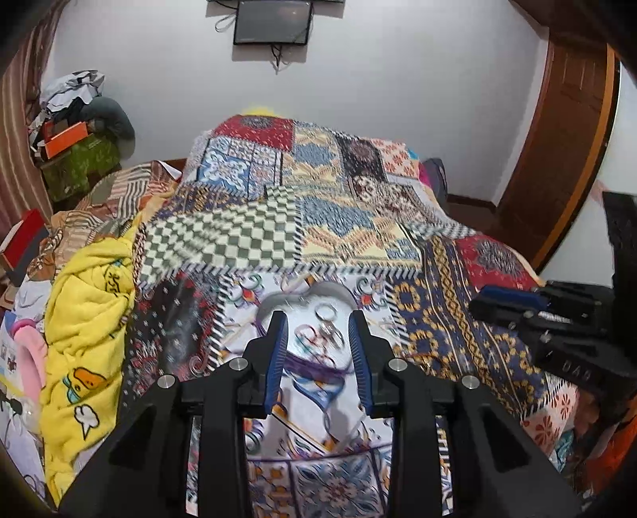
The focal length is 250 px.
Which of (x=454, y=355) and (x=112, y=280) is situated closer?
(x=454, y=355)

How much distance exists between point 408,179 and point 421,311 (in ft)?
1.799

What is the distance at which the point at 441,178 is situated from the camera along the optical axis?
1.410 metres

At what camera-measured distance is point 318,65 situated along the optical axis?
1.044 metres

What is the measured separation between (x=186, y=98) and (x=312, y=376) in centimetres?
152.4

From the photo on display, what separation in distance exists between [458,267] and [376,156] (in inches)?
19.80

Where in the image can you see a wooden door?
(557, 159)

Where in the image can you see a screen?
(273,22)

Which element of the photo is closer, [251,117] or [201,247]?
[201,247]

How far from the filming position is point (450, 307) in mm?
294

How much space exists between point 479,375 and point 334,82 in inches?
57.11

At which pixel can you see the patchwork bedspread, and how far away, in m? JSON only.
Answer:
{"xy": [278, 222], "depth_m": 0.319}

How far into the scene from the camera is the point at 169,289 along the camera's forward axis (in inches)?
9.78

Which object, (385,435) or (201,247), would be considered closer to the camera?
(385,435)

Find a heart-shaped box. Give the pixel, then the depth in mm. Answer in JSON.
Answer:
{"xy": [306, 302], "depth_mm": 237}

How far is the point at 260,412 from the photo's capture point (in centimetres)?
6.3

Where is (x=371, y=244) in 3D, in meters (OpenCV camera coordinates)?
(0.069, -0.016, 0.319)

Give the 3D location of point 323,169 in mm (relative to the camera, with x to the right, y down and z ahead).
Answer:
(9, -234, 628)

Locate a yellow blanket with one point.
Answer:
(87,318)

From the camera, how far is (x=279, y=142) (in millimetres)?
643

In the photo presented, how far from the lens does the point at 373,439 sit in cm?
15.4

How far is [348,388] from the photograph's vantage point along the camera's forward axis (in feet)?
0.641
